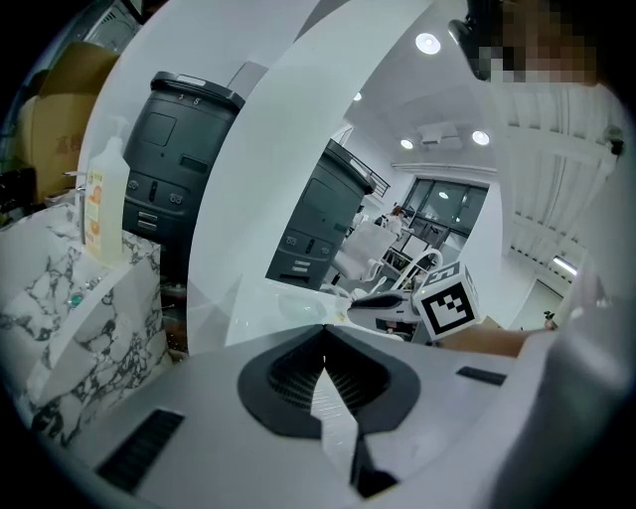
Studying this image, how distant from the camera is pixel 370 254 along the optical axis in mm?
1383

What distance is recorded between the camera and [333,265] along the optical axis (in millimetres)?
1310

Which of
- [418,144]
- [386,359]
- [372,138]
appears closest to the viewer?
[386,359]

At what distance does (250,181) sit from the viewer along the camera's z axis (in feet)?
0.985

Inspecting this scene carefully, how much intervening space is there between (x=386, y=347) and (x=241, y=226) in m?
0.368

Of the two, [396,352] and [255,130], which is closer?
[396,352]

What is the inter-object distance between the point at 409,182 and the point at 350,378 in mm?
7575

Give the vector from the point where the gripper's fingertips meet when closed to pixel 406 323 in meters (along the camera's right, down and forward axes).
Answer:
(0.114, 0.047, 0.074)

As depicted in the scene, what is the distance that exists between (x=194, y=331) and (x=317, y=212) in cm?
72.2

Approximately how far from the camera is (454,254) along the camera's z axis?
3.976 m

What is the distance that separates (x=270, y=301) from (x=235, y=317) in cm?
11.5

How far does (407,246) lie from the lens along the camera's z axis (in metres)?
2.673

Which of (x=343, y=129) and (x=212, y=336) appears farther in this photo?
(x=343, y=129)

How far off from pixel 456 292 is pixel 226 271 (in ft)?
1.551

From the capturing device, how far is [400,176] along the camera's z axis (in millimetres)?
5904

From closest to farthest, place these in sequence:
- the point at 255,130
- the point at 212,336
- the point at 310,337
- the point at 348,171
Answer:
the point at 310,337 < the point at 255,130 < the point at 212,336 < the point at 348,171

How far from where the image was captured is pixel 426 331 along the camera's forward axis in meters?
0.157

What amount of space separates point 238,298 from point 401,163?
24.430ft

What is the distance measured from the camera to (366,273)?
4.046 feet

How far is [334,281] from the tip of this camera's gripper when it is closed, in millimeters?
1416

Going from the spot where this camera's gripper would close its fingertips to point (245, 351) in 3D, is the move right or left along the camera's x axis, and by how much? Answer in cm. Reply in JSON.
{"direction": "left", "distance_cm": 4.6}

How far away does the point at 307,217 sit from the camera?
703 millimetres

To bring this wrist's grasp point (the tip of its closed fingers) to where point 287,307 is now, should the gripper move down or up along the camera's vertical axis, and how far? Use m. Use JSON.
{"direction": "down", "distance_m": 0.093}

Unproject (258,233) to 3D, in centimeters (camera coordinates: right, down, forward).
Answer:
(-15.4, -4.9, 35.7)

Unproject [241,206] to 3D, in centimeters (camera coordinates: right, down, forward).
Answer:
(-18.2, -10.8, 31.7)

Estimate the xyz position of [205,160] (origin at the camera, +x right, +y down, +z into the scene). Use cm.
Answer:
(-47.1, -37.8, 46.5)

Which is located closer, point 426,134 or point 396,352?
point 396,352
